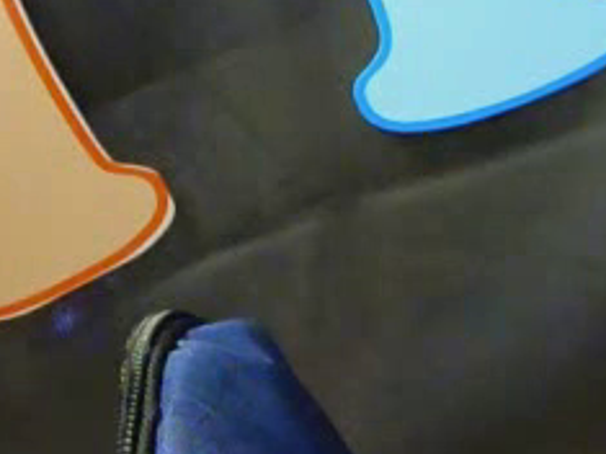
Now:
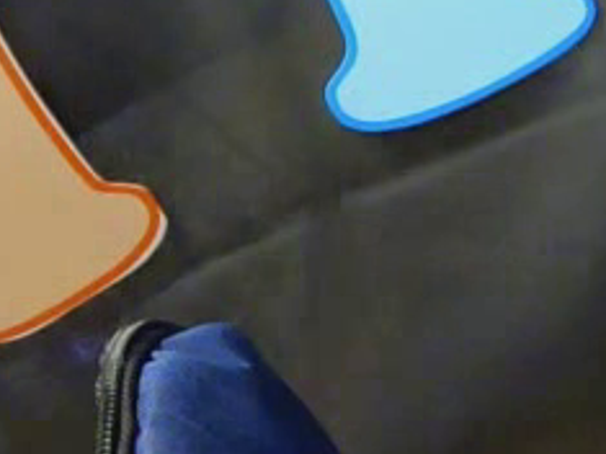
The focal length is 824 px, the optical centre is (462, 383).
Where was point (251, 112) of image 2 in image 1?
[273, 101]
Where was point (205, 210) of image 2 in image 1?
[215, 199]
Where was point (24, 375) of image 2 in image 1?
[12, 356]
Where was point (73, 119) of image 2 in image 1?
[87, 95]
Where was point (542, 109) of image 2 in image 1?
[576, 123]
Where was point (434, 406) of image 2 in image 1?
[432, 419]
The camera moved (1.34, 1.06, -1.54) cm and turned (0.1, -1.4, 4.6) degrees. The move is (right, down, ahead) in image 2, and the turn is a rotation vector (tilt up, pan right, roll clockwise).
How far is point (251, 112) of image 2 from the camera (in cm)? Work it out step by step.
In image 1: (273, 101)
Lens distortion: too large to triangulate
Depth by eye ≈ 41.7 cm
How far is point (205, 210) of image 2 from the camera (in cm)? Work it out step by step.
In image 1: (215, 199)
Lens distortion: too large to triangulate
Depth by eye ≈ 43.7 cm
